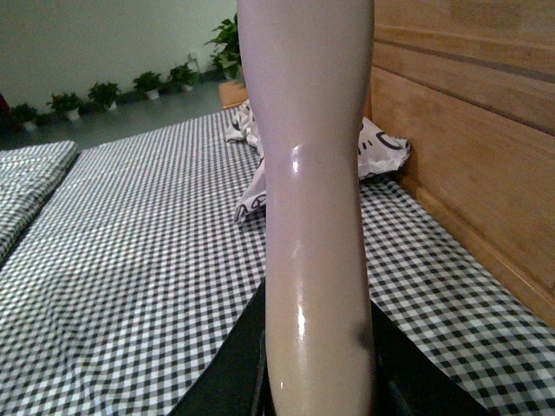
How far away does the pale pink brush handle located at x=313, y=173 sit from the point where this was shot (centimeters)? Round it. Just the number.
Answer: 8
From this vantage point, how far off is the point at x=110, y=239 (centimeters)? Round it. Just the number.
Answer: 86
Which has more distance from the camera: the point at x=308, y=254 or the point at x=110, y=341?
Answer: point at x=110, y=341
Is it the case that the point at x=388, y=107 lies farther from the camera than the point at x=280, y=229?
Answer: yep
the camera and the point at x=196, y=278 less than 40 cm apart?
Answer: nope
